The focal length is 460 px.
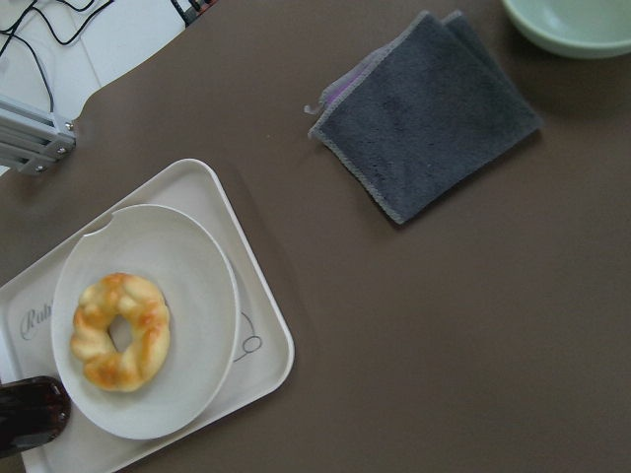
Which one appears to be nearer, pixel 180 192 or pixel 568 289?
pixel 568 289

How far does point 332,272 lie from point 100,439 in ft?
0.884

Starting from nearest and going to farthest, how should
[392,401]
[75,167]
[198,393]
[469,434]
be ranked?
1. [469,434]
2. [392,401]
3. [198,393]
4. [75,167]

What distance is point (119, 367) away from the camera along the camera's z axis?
38.1cm

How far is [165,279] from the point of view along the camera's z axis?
0.406 meters

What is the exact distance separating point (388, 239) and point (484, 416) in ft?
0.456

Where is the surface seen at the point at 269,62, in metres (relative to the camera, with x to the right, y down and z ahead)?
(-0.041, -0.150, 0.396)

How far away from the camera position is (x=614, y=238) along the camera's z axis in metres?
0.295

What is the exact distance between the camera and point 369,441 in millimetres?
338

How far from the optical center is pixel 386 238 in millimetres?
348

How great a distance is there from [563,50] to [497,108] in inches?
2.04

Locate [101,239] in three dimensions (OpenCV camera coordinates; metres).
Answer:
(-0.199, 0.005, 0.420)

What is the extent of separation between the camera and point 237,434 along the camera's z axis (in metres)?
0.376

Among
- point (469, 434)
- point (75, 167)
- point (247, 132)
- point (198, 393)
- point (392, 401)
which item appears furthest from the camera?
point (75, 167)

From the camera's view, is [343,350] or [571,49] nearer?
[571,49]

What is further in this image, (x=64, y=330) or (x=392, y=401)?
(x=64, y=330)

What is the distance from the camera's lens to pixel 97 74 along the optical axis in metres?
0.606

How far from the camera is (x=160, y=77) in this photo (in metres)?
0.437

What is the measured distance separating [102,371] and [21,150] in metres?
0.233

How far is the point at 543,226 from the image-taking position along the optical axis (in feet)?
1.018

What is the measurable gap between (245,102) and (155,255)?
0.158 meters

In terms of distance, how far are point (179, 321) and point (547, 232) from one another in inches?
11.78

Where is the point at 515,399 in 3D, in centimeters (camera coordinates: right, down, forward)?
(13.3, 11.1, 30.6)
